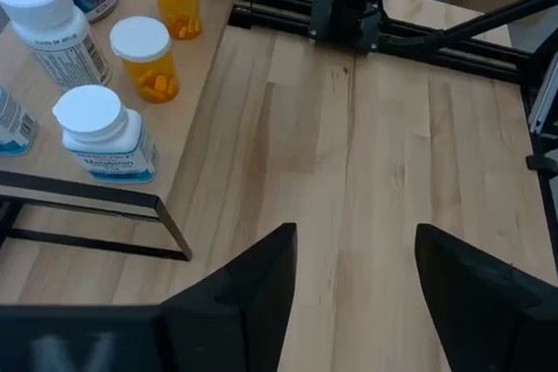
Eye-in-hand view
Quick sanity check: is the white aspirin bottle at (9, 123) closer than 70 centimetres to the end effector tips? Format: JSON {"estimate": true}
